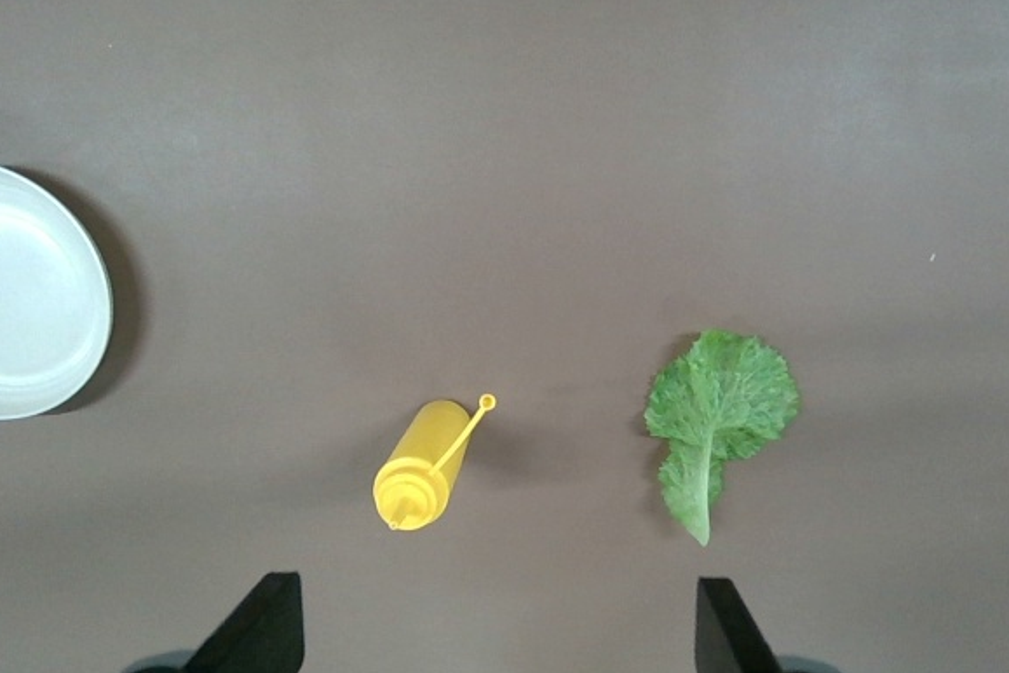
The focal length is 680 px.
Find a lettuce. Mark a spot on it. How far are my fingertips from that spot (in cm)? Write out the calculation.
Where the fingertips would meet: pixel (505, 594), depth ≈ 16.4 cm
Lettuce: pixel (720, 417), depth ≈ 53.9 cm
Ahead = object depth - fingertip depth = 53.9 - 16.4 = 37.5 cm
Right of the fingertips ≈ 14.7 cm
Down from the fingertips ≈ -0.5 cm
Straight-line distance = √(ahead² + right² + down²) = √(37.5² + 14.7² + (-0.5)²) = 40.3 cm
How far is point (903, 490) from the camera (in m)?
0.579
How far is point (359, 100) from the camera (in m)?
0.509
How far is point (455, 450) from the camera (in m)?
0.448
